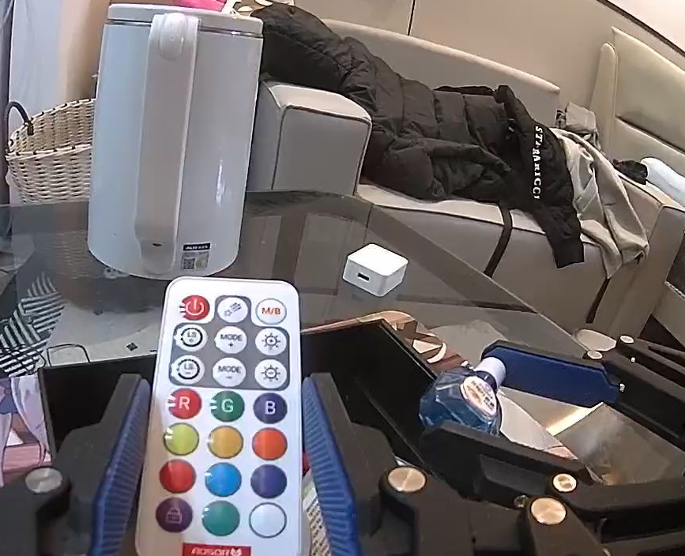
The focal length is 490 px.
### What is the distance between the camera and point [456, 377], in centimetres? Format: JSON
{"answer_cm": 16.2}

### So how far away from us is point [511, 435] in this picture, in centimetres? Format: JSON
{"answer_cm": 31.6}

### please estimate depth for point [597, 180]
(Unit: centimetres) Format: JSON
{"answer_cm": 130.2}

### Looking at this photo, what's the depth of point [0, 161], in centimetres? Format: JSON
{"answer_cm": 93.9}

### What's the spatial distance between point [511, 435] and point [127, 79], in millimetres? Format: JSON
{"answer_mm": 376}

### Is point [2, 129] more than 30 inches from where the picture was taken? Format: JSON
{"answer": true}

